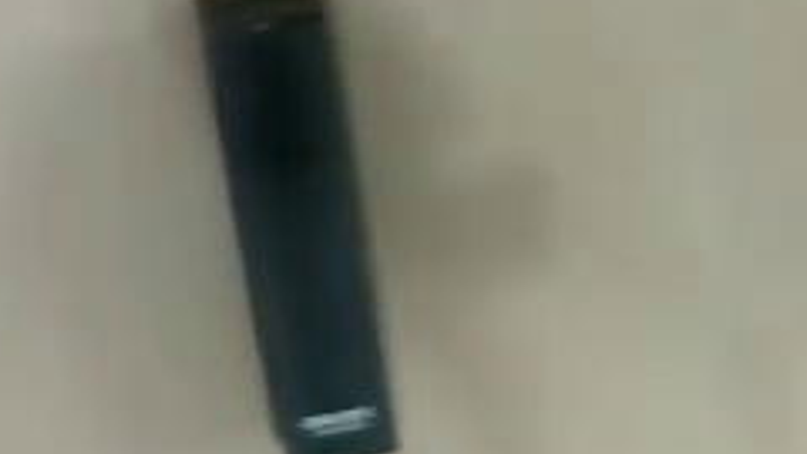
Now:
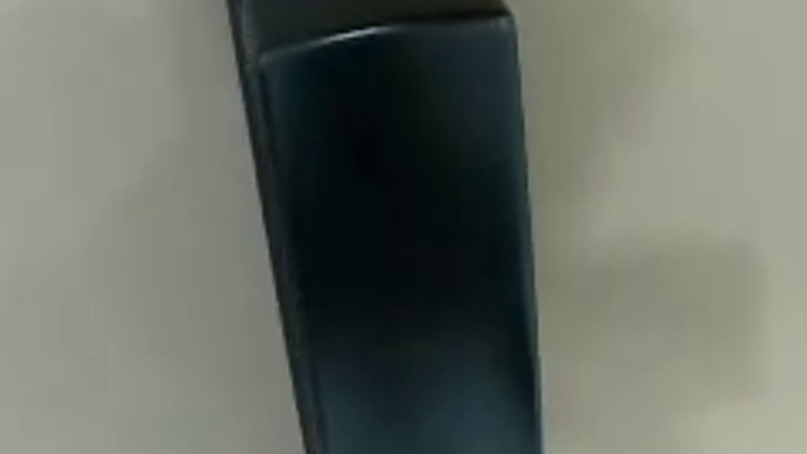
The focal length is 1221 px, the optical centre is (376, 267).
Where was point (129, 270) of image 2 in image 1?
[147, 196]
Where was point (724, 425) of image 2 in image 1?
[520, 304]
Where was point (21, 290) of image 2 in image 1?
[83, 208]
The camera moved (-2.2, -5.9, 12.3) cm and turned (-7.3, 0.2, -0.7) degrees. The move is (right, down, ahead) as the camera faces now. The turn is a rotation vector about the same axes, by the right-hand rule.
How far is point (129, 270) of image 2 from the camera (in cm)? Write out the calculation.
In image 1: (147, 196)
Lens distortion: small
Corrected for the turn = (147, 196) rotated by (7.3, -0.2, 0.7) degrees = (141, 35)
Parallax in y = 35 − 270 = -235 px
Pixels from centre = 35 − 267 = -232 px
Depth = (focal length × move down − pixels from centre × move ahead) ÷ parallax = (1221 × (-5.9) − (-232) × 12.3) ÷ (-235) = (-7203.9 − (-2853.6)) ÷ (-235) = -4350.3 ÷ (-235) = 18.5 cm
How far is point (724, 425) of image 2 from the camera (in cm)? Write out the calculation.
In image 1: (520, 304)
Lens distortion: too large to triangulate
Depth ≈ 20.4 cm
